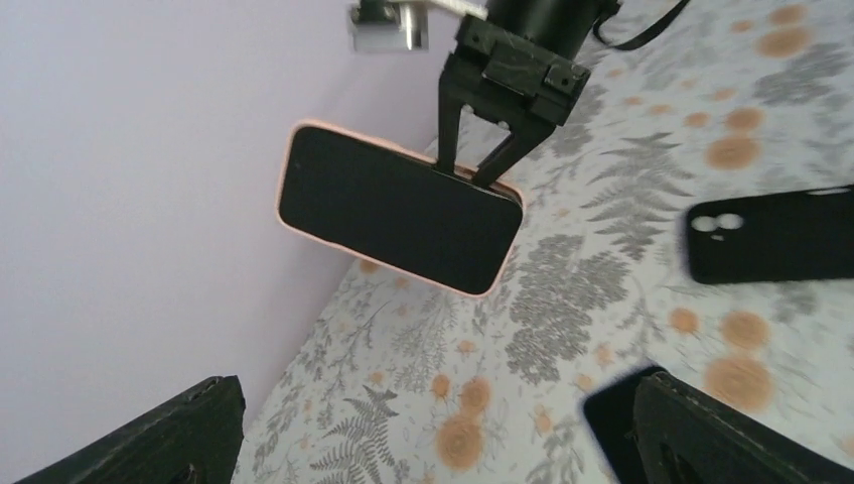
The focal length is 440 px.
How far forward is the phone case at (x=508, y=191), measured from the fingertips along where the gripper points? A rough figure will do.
0.18m
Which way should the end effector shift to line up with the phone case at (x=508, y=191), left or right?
Right
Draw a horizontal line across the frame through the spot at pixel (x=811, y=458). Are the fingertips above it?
Yes
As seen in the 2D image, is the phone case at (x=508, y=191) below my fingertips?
No
